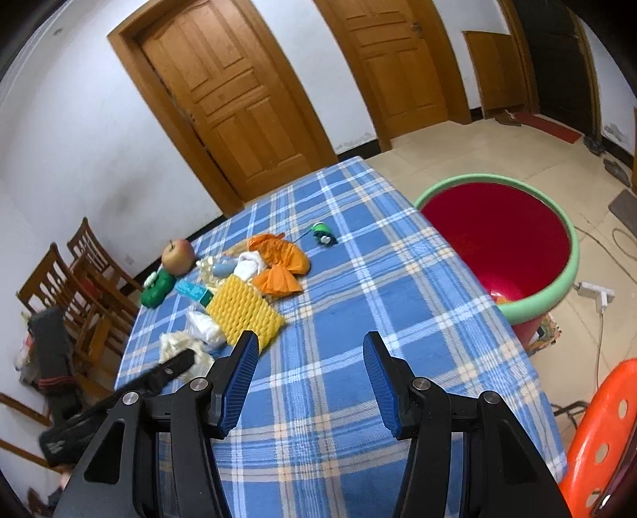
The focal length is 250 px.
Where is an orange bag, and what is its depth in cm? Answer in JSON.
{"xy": [286, 259], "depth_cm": 27.4}
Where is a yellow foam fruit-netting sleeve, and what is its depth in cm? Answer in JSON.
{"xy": [237, 306], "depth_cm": 24.5}
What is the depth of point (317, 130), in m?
1.538
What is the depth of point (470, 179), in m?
0.299
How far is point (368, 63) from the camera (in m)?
1.369
